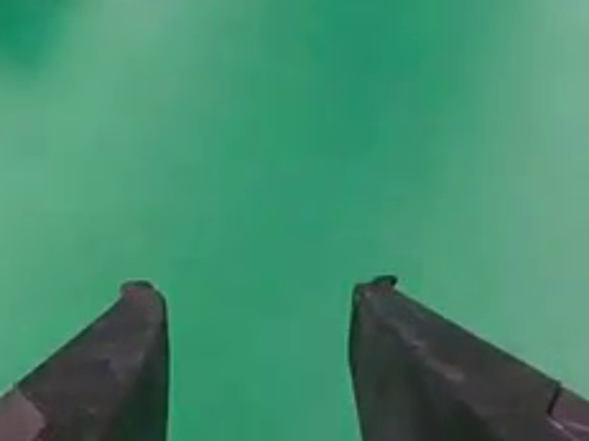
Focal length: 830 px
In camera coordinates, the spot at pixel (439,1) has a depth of 29.8 centimetres.
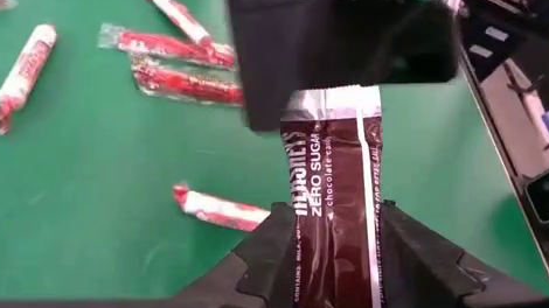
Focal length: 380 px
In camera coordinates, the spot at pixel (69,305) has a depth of 3.7 centimetres.
